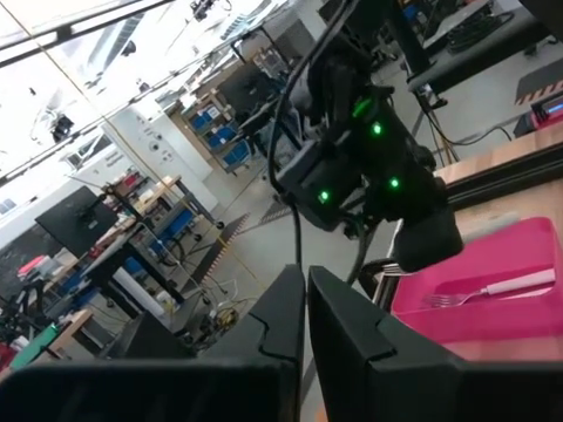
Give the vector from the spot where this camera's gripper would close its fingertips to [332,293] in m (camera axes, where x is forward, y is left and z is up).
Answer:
(-0.025, -0.004, 0.002)

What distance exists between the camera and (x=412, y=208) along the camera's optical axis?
38.8 cm

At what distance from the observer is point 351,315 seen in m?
0.074

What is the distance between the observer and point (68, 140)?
4878 millimetres

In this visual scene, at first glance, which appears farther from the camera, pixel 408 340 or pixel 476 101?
pixel 476 101

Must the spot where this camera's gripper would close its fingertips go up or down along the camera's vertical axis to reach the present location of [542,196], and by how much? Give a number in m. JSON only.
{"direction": "up", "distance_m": 0.042}

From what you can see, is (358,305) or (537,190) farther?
(537,190)

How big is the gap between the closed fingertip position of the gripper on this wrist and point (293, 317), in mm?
38

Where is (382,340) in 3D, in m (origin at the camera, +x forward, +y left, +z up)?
(0.064, -0.017, -0.022)

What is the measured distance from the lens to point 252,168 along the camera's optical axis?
5897 mm

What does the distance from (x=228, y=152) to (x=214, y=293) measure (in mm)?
2793

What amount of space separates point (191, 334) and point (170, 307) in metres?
0.637

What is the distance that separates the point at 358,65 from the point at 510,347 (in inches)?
13.57

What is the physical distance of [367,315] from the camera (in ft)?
0.241

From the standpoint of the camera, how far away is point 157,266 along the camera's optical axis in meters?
3.555

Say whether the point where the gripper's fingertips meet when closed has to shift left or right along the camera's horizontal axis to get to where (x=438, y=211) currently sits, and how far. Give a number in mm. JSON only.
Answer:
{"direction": "right", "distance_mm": 150}

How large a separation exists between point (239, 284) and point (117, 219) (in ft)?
3.995

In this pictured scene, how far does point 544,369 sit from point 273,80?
4728 mm

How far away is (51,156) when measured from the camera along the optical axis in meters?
4.731

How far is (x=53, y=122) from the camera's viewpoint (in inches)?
189.89

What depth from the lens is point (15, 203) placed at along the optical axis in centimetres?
438.5

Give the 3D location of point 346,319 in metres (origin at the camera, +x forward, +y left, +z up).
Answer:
(0.072, -0.012, -0.020)

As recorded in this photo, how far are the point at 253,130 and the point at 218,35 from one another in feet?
5.504

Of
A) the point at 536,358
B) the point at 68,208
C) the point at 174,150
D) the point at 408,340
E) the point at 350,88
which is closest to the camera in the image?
the point at 408,340

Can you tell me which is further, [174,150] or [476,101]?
[174,150]

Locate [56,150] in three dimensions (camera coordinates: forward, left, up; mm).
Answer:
(4778, 2891, 777)

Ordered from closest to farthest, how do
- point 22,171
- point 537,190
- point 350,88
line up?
point 350,88 < point 537,190 < point 22,171
